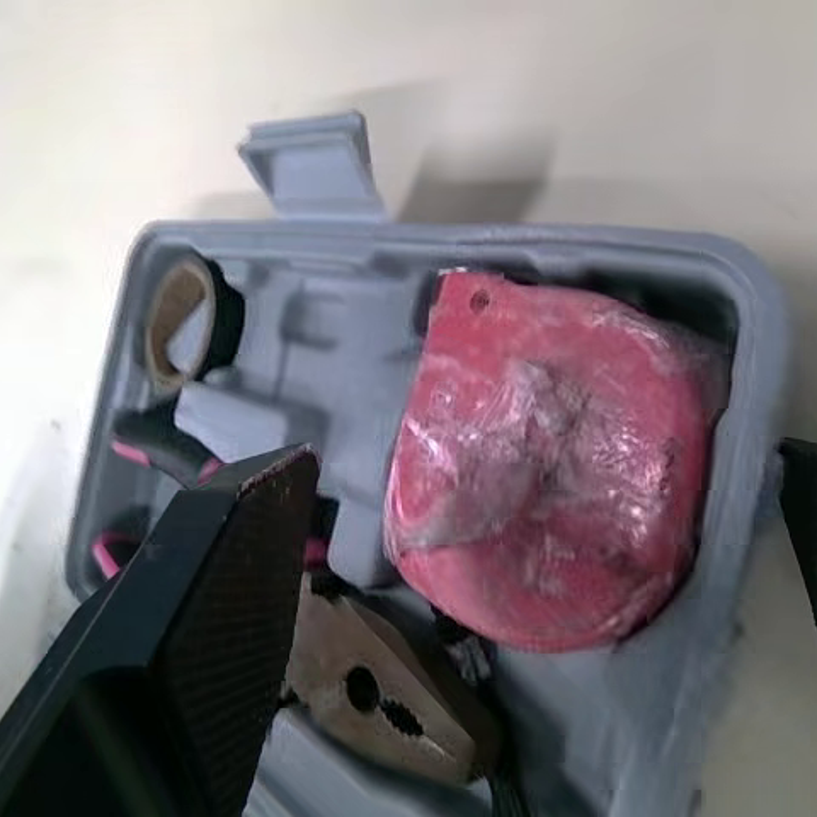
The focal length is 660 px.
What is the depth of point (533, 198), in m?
0.130
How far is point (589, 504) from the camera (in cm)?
9.5
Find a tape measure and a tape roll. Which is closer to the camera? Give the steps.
Tape measure: pixel (552, 460), depth ≈ 9.8 cm
Tape roll: pixel (177, 314), depth ≈ 20.1 cm
Compare the depths: 9.8 < 20.1
Answer: tape measure
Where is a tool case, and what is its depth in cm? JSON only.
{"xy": [448, 259], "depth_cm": 12.5}
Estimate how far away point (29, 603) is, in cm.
26.9
